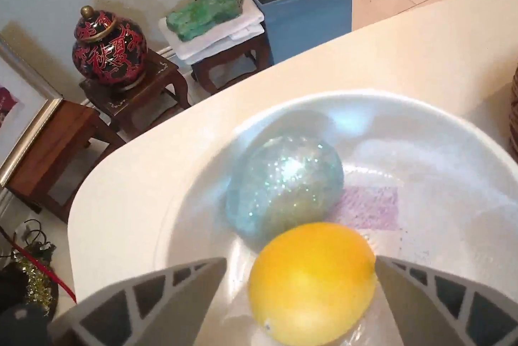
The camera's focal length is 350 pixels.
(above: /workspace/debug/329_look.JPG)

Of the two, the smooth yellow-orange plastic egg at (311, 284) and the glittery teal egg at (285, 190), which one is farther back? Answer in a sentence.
Of the pair the smooth yellow-orange plastic egg at (311, 284) and the glittery teal egg at (285, 190), the one farther out is the glittery teal egg.

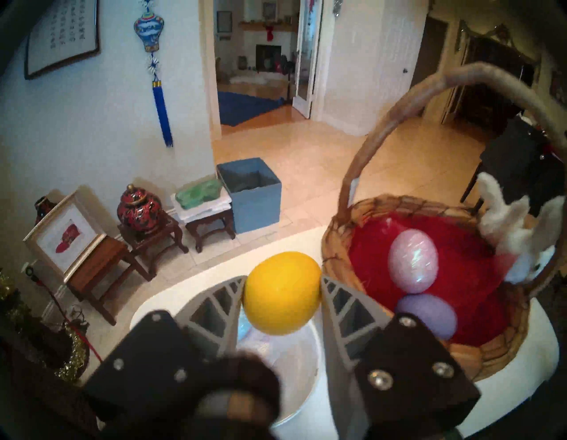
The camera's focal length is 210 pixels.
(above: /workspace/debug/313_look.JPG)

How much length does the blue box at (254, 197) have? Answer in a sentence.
At its longest, the blue box at (254, 197) measures roughly 0.52 m.

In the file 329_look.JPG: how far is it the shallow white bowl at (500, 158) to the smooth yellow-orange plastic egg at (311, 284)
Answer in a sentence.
The straight-line distance between the shallow white bowl at (500, 158) and the smooth yellow-orange plastic egg at (311, 284) is 0.08 m.

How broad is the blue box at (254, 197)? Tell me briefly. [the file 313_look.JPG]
Measured across, the blue box at (254, 197) comes to 0.32 m.

